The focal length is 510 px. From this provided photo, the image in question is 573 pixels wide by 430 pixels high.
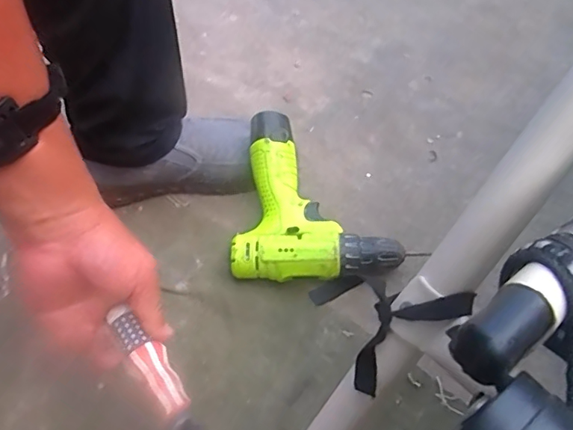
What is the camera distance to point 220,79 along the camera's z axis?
747mm

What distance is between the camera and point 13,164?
340 millimetres

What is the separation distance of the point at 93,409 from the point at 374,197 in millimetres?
373

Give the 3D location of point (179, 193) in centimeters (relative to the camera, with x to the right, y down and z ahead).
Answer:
(-12.9, -2.6, 62.2)

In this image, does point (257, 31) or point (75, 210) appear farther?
point (257, 31)

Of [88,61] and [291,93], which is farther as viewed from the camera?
[291,93]

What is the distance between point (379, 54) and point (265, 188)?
1.092 ft

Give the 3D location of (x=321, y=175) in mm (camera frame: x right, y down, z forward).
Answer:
(44, -49, 625)

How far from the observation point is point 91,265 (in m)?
0.376

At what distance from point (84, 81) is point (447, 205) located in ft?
1.323

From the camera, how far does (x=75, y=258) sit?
37.5 cm

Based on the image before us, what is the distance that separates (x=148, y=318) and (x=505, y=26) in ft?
2.185

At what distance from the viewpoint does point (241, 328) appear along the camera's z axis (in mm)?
524

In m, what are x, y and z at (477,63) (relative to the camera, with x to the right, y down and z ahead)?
(0.275, -0.217, 0.718)

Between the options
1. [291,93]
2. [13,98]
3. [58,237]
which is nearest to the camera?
[13,98]

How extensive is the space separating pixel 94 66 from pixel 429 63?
1.550 feet

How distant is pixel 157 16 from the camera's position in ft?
1.519

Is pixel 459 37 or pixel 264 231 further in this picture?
pixel 459 37

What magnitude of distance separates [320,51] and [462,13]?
8.98 inches

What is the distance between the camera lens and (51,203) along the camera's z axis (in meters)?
0.363

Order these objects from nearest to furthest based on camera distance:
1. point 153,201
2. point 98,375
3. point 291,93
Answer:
point 98,375, point 153,201, point 291,93

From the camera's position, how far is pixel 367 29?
0.787m

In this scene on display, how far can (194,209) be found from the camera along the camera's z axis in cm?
61.7
